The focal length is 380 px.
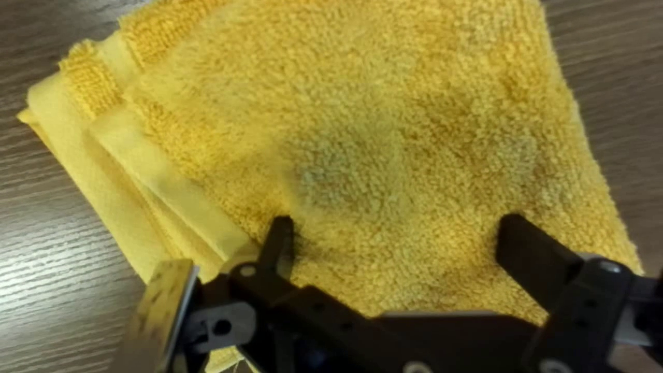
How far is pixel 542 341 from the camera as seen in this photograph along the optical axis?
7.7 centimetres

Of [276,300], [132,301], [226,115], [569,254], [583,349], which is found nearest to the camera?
[583,349]

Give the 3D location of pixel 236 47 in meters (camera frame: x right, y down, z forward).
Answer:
(-0.034, -0.050, 0.136)

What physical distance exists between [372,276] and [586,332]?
0.084m

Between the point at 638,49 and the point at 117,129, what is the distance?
0.210 meters

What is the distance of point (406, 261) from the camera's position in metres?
0.154

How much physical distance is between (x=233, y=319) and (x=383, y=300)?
0.238 ft

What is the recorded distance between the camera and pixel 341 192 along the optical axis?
0.147 metres

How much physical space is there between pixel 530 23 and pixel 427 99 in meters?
0.042

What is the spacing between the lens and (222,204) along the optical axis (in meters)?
0.153

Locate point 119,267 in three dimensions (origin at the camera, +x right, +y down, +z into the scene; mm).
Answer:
(-101, 38, 182)

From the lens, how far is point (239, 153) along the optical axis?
14.7cm

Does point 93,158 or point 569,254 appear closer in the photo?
point 569,254

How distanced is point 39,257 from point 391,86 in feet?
0.588

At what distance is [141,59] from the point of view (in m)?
0.142

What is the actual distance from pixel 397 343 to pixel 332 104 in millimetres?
88

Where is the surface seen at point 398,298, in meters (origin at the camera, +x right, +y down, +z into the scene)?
(0.028, 0.046, 0.158)

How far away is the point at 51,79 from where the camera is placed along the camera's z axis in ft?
0.474

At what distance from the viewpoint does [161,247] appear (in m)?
0.158

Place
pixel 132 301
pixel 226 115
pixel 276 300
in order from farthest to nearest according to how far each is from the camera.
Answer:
1. pixel 132 301
2. pixel 226 115
3. pixel 276 300

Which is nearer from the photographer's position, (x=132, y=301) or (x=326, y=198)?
(x=326, y=198)

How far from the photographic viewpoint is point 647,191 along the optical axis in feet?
0.574
